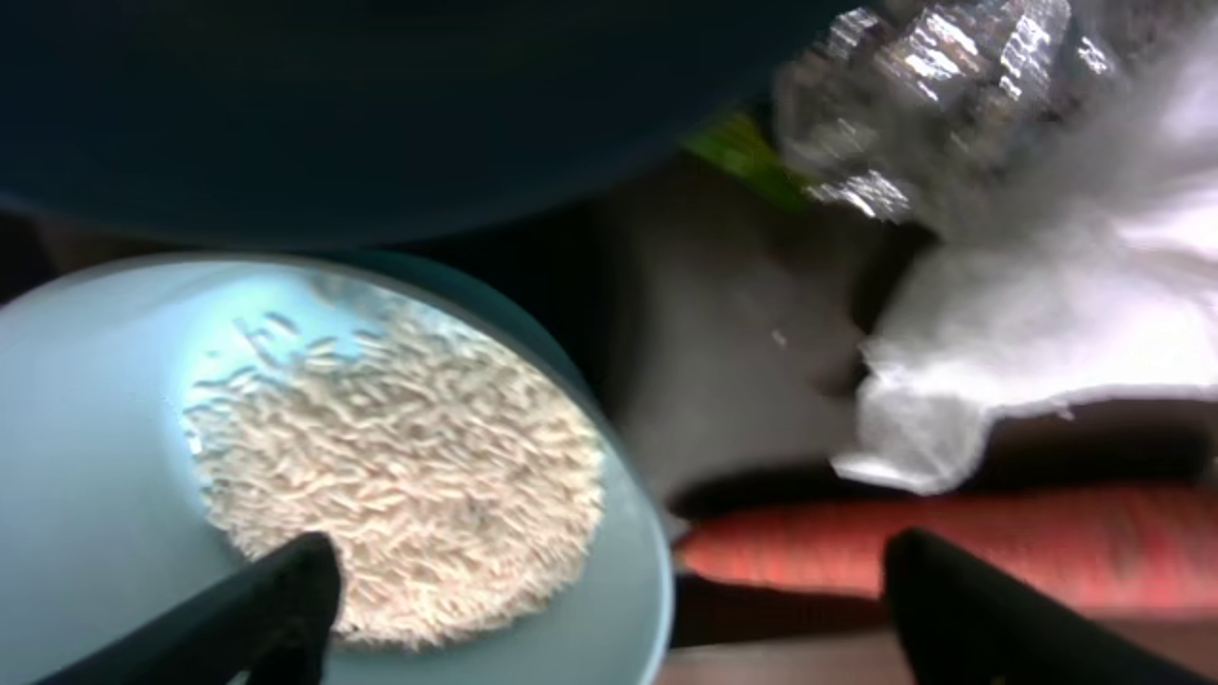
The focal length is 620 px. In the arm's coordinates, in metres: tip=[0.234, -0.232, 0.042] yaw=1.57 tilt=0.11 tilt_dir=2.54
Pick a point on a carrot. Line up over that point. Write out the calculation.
Carrot: pixel (1110, 548)
Where the gripper would land: (599, 441)
Offset right in the image: about 0.112 m
Offset up in the image: about -0.024 m
Image right, in the arm's axes = (cos(yaw), sin(yaw)) = (cos(1.57), sin(1.57)) = (0.001, 1.000)
Image up, in the arm's axes = (-sin(yaw), cos(yaw)) = (-1.000, 0.001)
Move = offset right * image right + offset up * image up = 0.112 * (0.001, 1.000) + (-0.024) * (-1.000, 0.001) = (0.024, 0.112) m
Target = tip + move = (0.234, -0.232) + (0.024, 0.112) = (0.258, -0.120) m
Length of the move = sqrt(0.024^2 + 0.112^2) = 0.115 m
Already lined up (within 0.02 m)? 0.115 >= 0.02, so no
